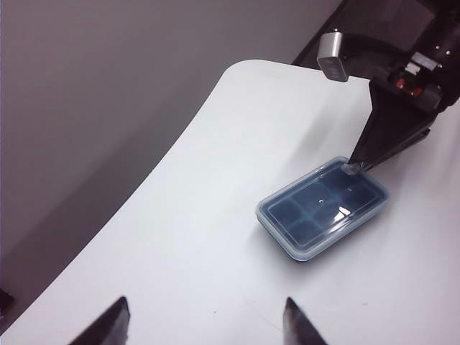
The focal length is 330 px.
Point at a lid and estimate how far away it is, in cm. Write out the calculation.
Pixel: (309, 215)
Endpoints: (302, 177), (343, 235)
Size in the image = sqrt((343 - 302)^2 + (235 - 177)^2) = 71 px
Real size: about 6.8 cm
Distance = focal length * real size / size in the image = 330 * 6.8 / 71 = 31.6 cm
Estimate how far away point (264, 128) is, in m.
0.429
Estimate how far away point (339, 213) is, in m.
0.292
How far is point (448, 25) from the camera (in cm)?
27.1
